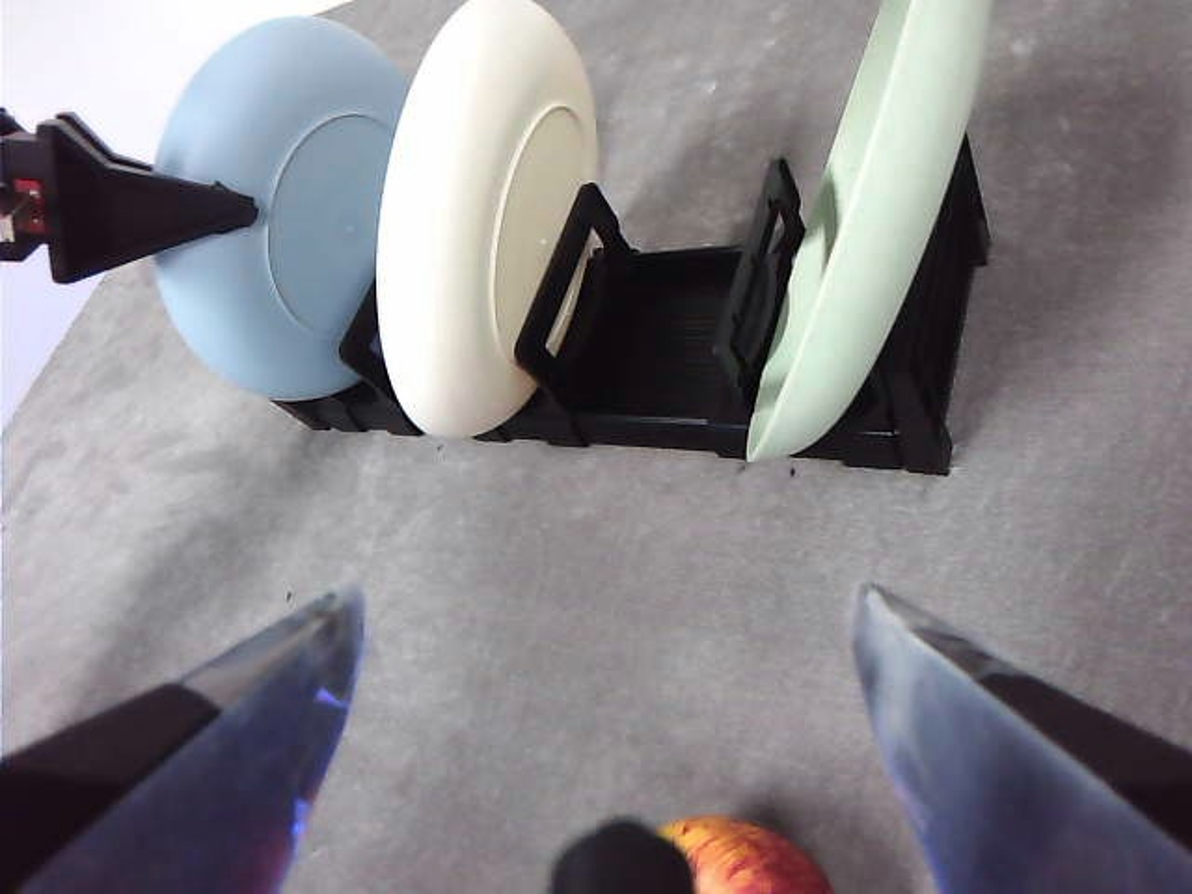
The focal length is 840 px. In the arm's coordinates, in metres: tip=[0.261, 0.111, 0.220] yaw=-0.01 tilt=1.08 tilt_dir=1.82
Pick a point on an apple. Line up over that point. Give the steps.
Apple: at (745, 859)
Where the gripper would land: (871, 865)
Error right in the image ≈ -0.027 m
Error up in the image ≈ -0.007 m
Image right, in the arm's axes = (cos(yaw), sin(yaw)) = (cos(-0.01), sin(-0.01)) = (1.000, -0.010)
Image up, in the arm's axes = (-sin(yaw), cos(yaw)) = (0.010, 1.000)
Move = error right * image right + error up * image up = -0.027 * (1.000, -0.010) + (-0.007) * (0.010, 1.000) = (-0.027, -0.007) m
Target = tip + move = (0.261, 0.111) + (-0.027, -0.007) = (0.234, 0.104) m
Distance to move = sqrt((-0.027)^2 + (-0.007)^2) = 0.028 m
Lined up before moving (within 0.02 m)? 0.028 >= 0.02, so no
